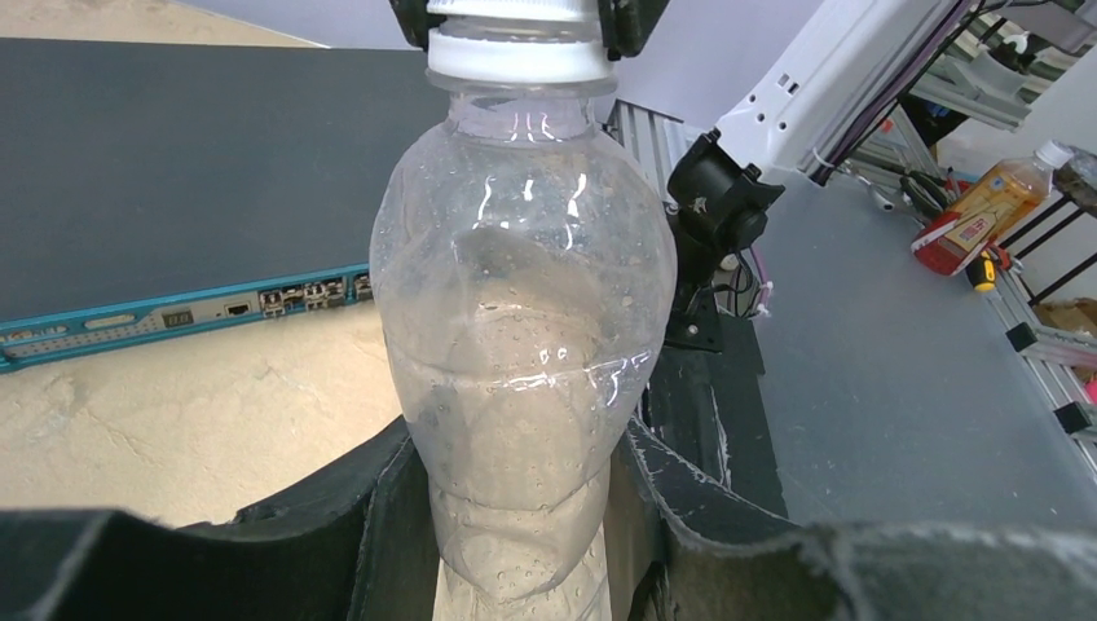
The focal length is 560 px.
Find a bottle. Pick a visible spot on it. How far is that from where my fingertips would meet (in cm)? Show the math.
Where the fingertips would meet: at (527, 405), depth ≈ 14.8 cm
Bottle: at (1010, 190), depth ≈ 64.9 cm
Forward = object depth − fingertip depth = 64.9 − 14.8 = 50.1 cm
Right of the fingertips ≈ 54.3 cm
Down from the fingertips ≈ -16.8 cm
Distance = √(forward² + right² + down²) = √(50.1² + 54.3² + (-16.8)²) = 75.8 cm
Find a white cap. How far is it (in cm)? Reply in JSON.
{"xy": [1053, 152], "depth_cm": 63.5}
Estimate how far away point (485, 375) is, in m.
0.087
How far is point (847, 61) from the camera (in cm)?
38.9
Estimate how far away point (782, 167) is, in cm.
44.4
